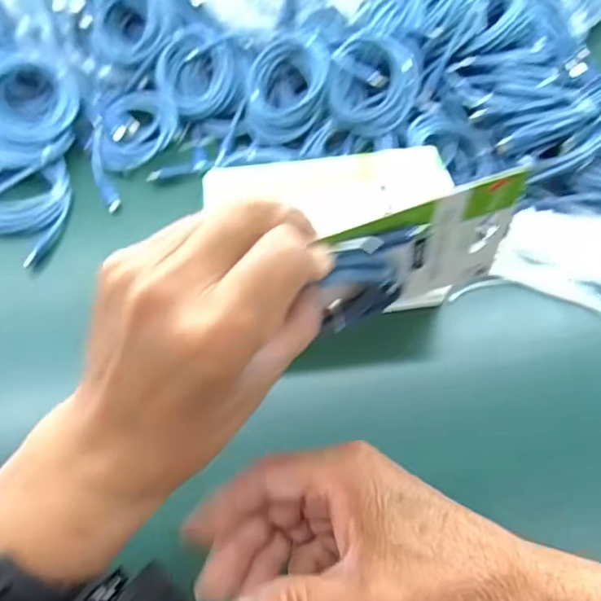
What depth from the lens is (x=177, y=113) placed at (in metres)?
0.563

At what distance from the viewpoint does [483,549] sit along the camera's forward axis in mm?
226

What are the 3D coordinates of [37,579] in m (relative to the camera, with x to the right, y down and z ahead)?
(-0.097, 0.103, 0.208)

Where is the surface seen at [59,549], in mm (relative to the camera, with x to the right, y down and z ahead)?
(-90, 93, 209)

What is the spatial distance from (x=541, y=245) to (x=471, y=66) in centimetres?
18.1

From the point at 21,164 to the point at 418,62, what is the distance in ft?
1.248

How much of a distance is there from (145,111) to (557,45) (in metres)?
0.398

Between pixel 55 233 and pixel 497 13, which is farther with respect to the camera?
pixel 497 13

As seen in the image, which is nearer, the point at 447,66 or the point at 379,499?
the point at 379,499

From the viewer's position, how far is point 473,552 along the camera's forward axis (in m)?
0.225

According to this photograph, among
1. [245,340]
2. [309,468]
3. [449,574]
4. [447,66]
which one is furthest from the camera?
[447,66]

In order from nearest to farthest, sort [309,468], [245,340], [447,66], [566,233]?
[245,340]
[309,468]
[566,233]
[447,66]

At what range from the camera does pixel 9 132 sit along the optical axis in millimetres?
519

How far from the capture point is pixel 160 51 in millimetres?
566

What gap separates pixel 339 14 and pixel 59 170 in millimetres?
300

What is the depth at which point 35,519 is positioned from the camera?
0.211 m

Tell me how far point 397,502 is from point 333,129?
0.378 metres

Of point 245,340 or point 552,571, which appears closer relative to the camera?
point 245,340

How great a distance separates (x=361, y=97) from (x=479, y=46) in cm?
11.8

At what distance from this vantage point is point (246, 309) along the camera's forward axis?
0.188 m

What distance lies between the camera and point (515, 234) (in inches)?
18.69

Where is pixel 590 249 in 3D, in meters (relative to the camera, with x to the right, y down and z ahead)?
(0.239, -0.042, 0.463)

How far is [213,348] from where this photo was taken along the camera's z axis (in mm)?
185
